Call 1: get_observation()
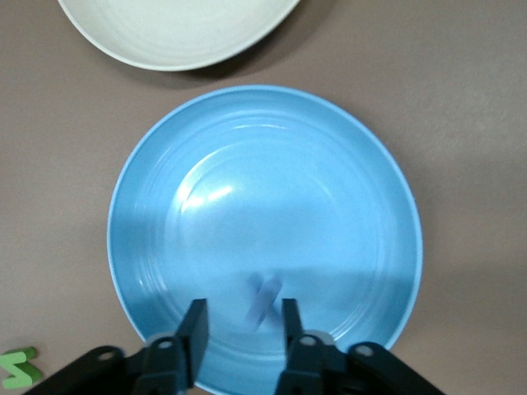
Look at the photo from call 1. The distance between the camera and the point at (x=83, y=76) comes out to twenty-five centimetres.
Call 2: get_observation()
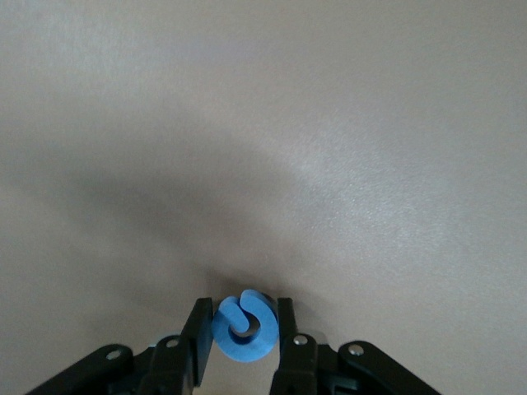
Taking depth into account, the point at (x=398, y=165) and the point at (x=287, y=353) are ten centimetres apart.
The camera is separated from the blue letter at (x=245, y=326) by fifteen centimetres.
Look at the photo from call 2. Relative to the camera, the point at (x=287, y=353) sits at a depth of eleven centimetres.
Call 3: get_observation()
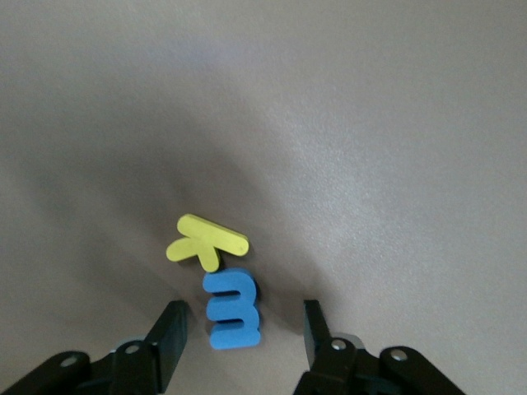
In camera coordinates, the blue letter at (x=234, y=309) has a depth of fourteen centimetres.
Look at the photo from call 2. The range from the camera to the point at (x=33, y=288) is sixteen centimetres.
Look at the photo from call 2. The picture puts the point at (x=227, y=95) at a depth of sixteen centimetres.
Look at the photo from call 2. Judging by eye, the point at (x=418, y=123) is sixteen centimetres from the camera.
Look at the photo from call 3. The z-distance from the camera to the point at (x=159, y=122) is fourteen centimetres.
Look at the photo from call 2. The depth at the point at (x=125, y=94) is sixteen centimetres.
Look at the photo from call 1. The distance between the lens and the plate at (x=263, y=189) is twenty-two centimetres.
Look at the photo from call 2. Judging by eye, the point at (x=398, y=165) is sixteen centimetres from the camera.
